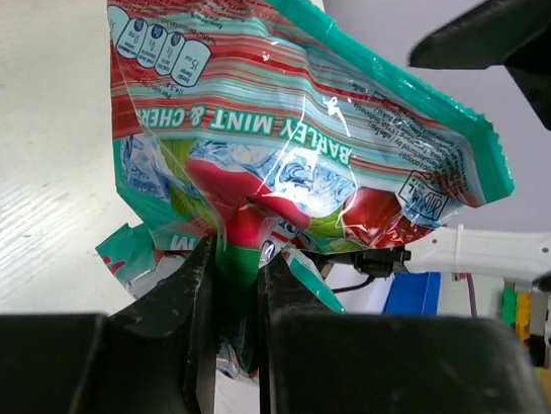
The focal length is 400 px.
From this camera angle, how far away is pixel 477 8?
0.148 m

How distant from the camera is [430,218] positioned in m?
0.124

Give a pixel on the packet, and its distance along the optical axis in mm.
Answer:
(295, 150), 103 mm

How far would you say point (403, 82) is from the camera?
10.8 centimetres

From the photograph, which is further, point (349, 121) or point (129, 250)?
point (129, 250)

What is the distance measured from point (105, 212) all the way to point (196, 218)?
0.734 ft

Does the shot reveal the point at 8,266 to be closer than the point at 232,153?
No

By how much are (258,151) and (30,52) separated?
0.811ft

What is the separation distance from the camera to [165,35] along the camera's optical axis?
4.31 inches

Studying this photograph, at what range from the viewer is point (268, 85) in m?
0.103

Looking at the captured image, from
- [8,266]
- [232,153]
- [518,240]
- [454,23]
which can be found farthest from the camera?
[518,240]

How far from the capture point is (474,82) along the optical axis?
0.686m

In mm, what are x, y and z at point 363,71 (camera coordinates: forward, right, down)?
(107, 24, -36)

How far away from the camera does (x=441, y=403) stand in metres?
0.031

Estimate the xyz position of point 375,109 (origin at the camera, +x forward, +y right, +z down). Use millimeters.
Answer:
(111, 28, -27)

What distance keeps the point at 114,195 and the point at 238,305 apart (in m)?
0.253

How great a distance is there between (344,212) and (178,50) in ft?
0.210

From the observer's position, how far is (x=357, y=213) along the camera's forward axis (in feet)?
0.367
